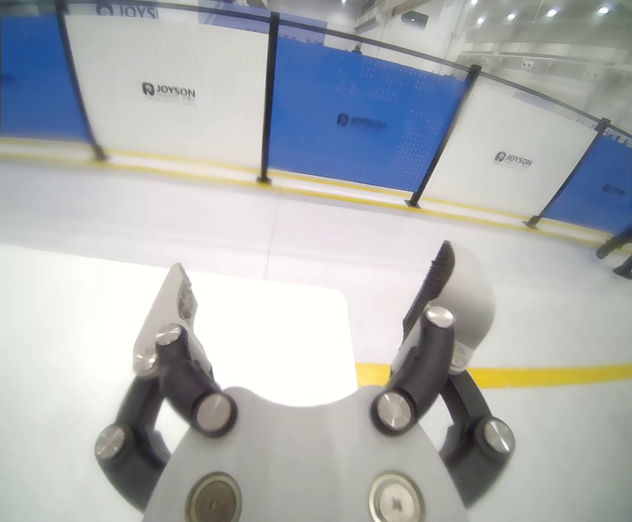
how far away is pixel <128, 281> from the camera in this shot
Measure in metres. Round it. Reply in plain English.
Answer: It's about 0.4 metres away.
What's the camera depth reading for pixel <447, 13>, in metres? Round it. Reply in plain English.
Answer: Approximately 1.5 metres.
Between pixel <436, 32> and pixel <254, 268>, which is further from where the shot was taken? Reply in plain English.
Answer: Pixel <436, 32> is deeper.
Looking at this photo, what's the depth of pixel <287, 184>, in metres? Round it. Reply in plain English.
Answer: Depth: 2.1 metres.
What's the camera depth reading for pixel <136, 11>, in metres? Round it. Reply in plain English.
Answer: Roughly 1.4 metres.
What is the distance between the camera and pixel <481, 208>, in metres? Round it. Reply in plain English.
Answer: I'd say 2.4 metres.
